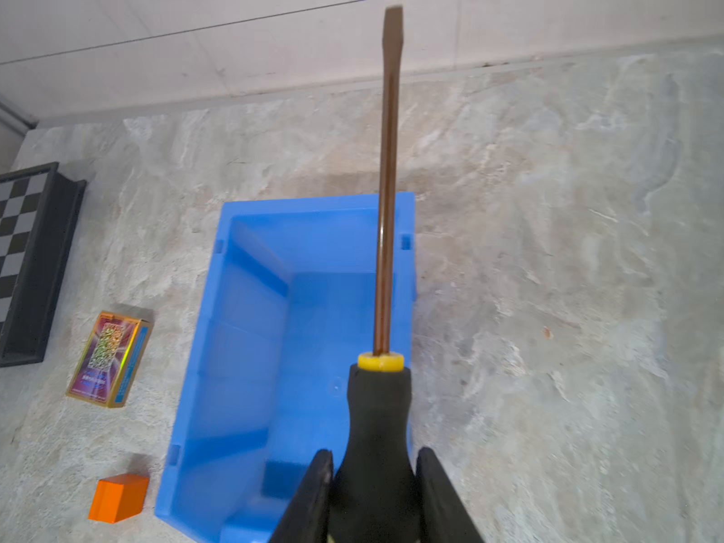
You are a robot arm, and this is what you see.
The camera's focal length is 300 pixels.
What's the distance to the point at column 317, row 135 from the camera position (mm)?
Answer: ~416mm
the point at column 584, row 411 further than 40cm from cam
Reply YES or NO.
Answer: NO
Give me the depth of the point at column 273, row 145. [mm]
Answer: ~431mm
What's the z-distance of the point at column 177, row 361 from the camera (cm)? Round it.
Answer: ~35cm
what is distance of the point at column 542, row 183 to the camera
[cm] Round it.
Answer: ~31cm
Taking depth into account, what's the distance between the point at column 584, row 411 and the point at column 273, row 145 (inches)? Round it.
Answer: ~18in
